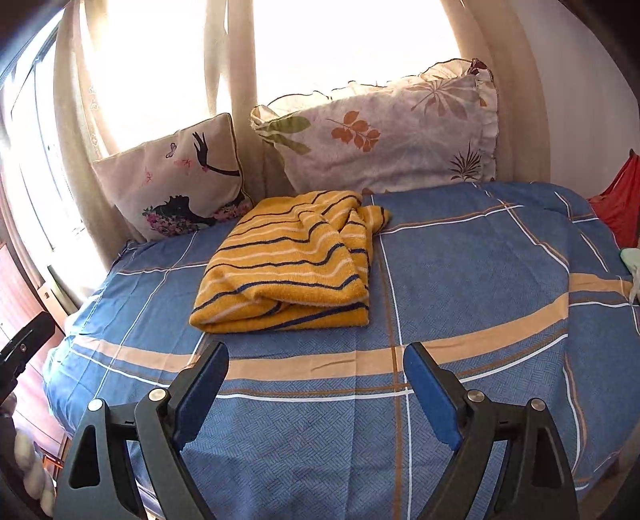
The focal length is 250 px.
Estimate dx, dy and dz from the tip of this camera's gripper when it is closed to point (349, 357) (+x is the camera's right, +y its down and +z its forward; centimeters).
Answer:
(2.9, 3.6, 7.9)

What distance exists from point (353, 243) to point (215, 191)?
0.341 meters

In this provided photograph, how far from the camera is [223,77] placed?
0.353 m

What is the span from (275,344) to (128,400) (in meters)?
0.209

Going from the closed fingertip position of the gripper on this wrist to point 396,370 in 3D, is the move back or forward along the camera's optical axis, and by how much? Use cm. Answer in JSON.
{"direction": "forward", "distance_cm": 5.7}

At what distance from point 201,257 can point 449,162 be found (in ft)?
1.705

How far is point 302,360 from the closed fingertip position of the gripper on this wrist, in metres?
0.098

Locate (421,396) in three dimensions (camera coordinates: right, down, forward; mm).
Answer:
(43, 50, 85)

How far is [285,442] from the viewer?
0.505 feet

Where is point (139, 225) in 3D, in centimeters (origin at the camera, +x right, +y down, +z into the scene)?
(-44.5, -12.7, 49.5)

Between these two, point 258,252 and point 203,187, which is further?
point 203,187

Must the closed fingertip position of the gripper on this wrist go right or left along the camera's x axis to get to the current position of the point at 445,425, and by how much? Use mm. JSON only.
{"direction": "right", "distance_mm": 42}

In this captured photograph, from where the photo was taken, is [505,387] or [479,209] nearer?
[505,387]

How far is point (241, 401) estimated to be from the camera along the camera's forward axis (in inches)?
7.49

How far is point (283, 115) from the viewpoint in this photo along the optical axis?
386 millimetres

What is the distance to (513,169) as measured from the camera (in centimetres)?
38.8

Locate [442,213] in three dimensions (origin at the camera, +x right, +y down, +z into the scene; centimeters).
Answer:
(20.2, -10.0, 34.7)

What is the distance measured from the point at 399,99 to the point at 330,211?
0.846ft

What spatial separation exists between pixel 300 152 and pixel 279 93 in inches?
5.47

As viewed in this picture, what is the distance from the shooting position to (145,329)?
1.008 feet

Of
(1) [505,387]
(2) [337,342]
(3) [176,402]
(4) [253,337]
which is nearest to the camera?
(3) [176,402]

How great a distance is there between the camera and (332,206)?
0.317 metres

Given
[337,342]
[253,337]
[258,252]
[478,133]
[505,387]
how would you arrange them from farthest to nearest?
1. [478,133]
2. [258,252]
3. [253,337]
4. [337,342]
5. [505,387]

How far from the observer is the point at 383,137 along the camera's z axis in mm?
373

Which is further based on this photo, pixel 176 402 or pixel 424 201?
pixel 424 201

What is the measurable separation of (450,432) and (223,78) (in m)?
0.589

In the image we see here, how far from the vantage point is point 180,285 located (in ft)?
1.246
